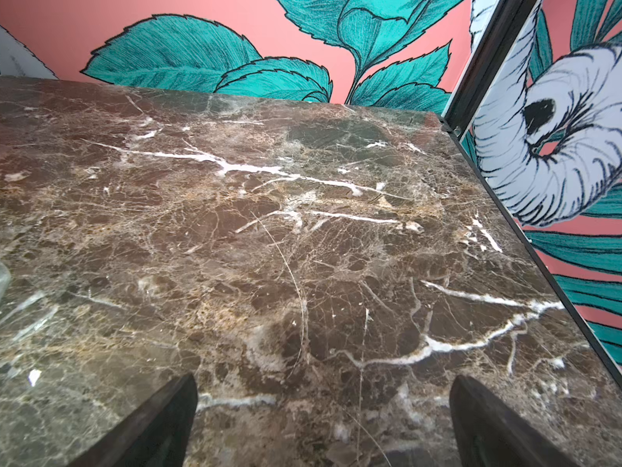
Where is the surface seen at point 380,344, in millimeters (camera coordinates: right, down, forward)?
(47, 69, 171)

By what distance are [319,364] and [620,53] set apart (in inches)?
14.50

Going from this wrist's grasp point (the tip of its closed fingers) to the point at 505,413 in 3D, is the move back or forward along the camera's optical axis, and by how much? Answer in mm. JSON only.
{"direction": "back", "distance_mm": 25}

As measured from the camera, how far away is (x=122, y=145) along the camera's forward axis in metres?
0.271

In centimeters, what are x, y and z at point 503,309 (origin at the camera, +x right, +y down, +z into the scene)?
(14.9, 5.5, 19.6)

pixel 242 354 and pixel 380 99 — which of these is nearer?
pixel 242 354

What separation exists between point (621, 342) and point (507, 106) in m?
0.286

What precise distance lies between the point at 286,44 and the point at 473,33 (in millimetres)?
259

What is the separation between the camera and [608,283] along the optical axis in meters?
0.233

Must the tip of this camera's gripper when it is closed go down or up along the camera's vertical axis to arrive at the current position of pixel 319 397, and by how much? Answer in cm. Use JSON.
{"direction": "down", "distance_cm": 3.6}

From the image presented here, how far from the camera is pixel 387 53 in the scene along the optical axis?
37.4 cm

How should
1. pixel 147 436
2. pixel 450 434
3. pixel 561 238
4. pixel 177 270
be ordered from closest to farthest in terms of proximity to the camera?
pixel 147 436 → pixel 450 434 → pixel 177 270 → pixel 561 238

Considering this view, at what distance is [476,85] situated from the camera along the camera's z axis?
388mm

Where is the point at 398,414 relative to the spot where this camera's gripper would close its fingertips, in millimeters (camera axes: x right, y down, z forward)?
(48, 45, 54)

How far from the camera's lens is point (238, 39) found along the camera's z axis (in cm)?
35.6

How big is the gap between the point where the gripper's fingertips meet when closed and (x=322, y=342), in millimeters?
77

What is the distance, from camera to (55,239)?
199mm

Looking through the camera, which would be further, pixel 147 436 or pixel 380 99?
pixel 380 99

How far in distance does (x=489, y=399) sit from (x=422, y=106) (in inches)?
17.73

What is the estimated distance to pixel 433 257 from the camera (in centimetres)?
22.2

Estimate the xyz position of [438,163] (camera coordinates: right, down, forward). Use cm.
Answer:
(15.3, -7.8, 30.9)

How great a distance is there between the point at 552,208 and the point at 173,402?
386mm

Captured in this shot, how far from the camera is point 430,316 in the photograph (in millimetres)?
187

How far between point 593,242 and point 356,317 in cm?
25.9

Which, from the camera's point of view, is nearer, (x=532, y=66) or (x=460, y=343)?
(x=460, y=343)

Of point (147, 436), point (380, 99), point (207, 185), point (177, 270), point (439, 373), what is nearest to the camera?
point (147, 436)

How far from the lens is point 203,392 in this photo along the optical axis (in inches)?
5.76
